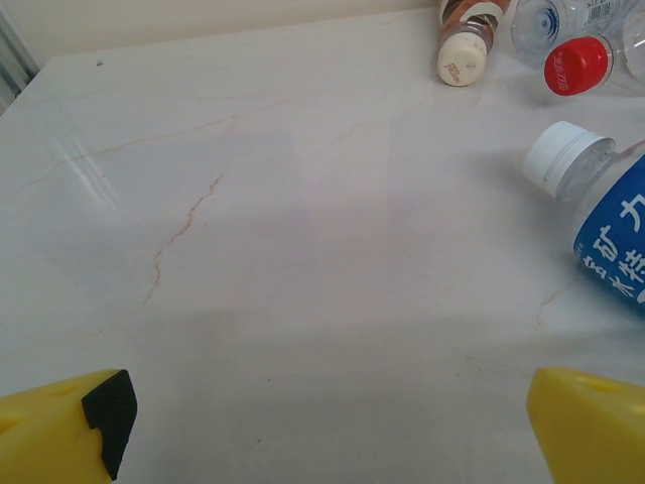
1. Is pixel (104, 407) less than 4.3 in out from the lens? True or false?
True
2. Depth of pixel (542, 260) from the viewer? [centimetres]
18.4 cm
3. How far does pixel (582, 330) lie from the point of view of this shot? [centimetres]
16.0 cm
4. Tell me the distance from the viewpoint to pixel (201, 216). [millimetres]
227 mm
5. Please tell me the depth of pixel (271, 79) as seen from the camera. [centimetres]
32.0 cm
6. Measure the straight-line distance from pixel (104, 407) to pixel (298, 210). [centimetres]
15.1 cm
